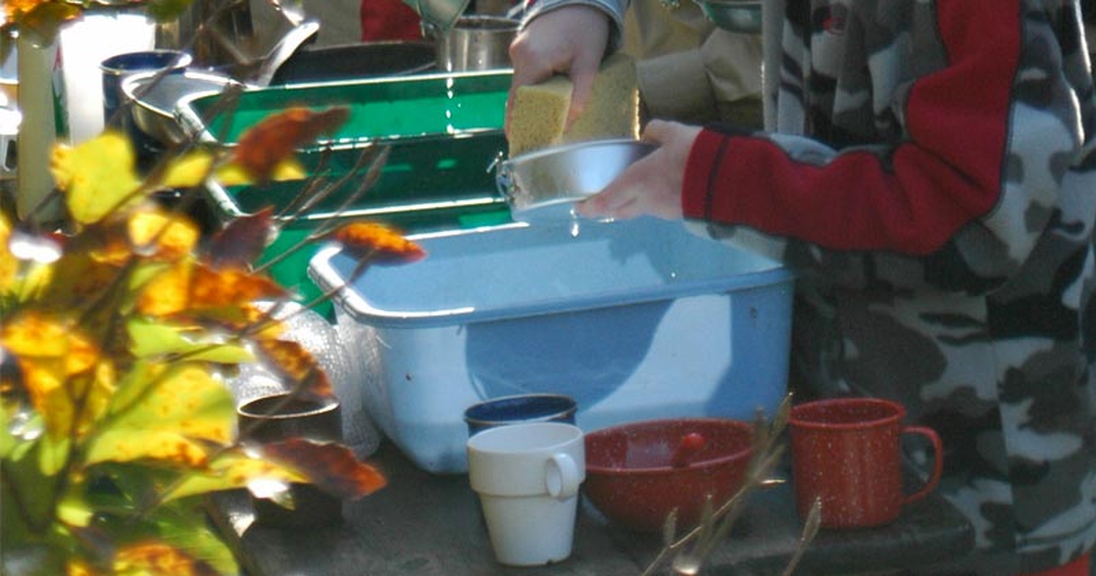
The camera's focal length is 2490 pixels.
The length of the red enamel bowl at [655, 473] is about 0.4ft.
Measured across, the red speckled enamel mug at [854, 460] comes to 0.3ft.
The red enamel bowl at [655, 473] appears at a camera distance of 5.9ft.
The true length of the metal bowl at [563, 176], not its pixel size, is 0.4ft.
